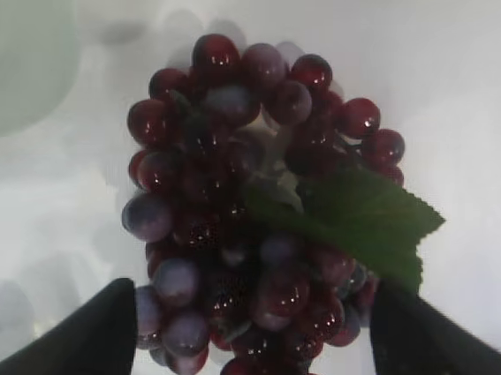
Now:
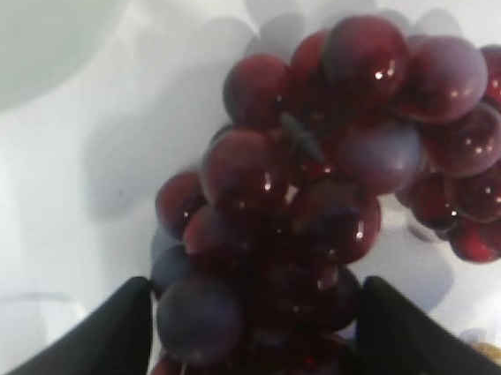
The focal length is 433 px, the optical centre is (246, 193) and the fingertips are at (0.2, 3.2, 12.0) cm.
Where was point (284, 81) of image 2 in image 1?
[181, 80]
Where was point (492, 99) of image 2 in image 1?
[307, 84]
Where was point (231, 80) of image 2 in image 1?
[153, 79]
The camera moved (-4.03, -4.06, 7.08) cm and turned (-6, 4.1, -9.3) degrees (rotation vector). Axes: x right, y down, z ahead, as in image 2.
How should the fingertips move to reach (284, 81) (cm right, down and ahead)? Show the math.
Match in image 1: (181, 80)
Lens distortion: small
With the camera's turn undone = (181, 80) rotated by (6, -4.1, 9.3) degrees = (170, 16)
Disparity in x = 170 - 284 = -114 px
Pixels from centre = 170 - 246 = -76 px
Depth = (focal length * move right - pixels from centre * move ahead) / disparity = (433 * (-4.03) - (-76) * 7.08) / (-114) = (-1744.99 - (-538.08)) / (-114) = -1206.91 / (-114) = 10.6 cm
Right of the camera = (x - centre x) * depth / focal length = (284 - 246) * 10.6 / 433 = 0.9 cm
Down from the camera = (y - centre y) * depth / focal length = (81 - 193) * 10.6 / 433 = -2.7 cm
From the fingertips = (right, down, depth) - fingertips = (0.9, -2.7, 10.6) - (0.2, 3.2, 12.0) = (0.7, -5.9, -1.4) cm
Is that point where the fingertips would close? no
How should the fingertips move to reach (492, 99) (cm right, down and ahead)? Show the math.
Match in image 1: (307, 84)
Lens distortion: small
With the camera's turn undone = (307, 84) rotated by (6, -4.1, 9.3) degrees = (298, 45)
Disparity in x = 298 - 492 = -194 px
Pixels from centre = 298 - 246 = 52 px
Depth = (focal length * move right - pixels from centre * move ahead) / disparity = (433 * (-4.03) - 52 * 7.08) / (-194) = (-1744.99 - 368.16) / (-194) = -2113.15 / (-194) = 10.9 cm
Right of the camera = (x - centre x) * depth / focal length = (492 - 246) * 10.9 / 433 = 6.2 cm
Down from the camera = (y - centre y) * depth / focal length = (99 - 193) * 10.9 / 433 = -2.4 cm
From the fingertips = (right, down, depth) - fingertips = (6.2, -2.4, 10.9) - (0.2, 3.2, 12.0) = (6.0, -5.6, -1.1) cm
Is that point where the fingertips would close? no
